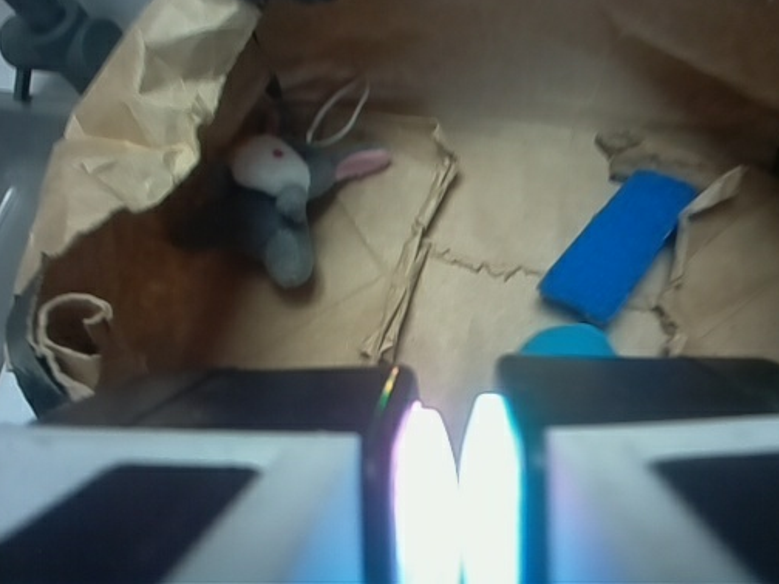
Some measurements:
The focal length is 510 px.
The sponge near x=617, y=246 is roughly 1.1 in across.
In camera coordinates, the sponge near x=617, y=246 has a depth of 7.7 in.
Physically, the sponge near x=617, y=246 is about 2.7 in in length.
